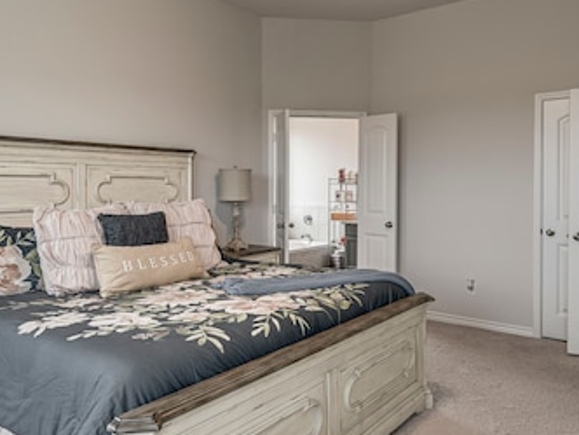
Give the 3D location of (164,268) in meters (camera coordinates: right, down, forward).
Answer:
(-0.65, 0.26, 2.80)

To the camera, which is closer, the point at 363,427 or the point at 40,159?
the point at 363,427

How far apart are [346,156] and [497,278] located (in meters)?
4.12

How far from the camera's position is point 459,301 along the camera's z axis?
4851 mm

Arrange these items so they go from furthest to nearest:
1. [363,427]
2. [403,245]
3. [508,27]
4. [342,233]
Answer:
[342,233]
[403,245]
[508,27]
[363,427]

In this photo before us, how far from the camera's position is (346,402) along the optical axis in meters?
2.37

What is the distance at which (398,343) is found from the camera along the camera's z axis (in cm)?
275

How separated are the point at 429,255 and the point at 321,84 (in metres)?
2.01

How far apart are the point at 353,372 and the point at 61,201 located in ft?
7.20

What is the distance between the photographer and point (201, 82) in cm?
445

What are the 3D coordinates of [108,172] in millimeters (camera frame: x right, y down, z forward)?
(-1262, -328, 3688)

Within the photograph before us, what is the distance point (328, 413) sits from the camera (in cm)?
227

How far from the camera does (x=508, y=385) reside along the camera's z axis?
3.37m

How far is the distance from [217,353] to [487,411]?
1924 millimetres

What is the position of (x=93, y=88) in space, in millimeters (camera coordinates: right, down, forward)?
(-1370, -914, 3646)

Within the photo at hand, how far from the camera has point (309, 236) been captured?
27.6ft

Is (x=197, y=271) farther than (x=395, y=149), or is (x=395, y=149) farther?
(x=395, y=149)

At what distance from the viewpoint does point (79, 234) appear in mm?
2796

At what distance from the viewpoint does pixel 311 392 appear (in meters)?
2.16

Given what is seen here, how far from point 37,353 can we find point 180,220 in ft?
5.26

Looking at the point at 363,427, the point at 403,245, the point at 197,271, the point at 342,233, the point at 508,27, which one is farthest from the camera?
the point at 342,233

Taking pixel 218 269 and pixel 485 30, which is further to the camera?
pixel 485 30

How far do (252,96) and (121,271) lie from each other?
2773 millimetres
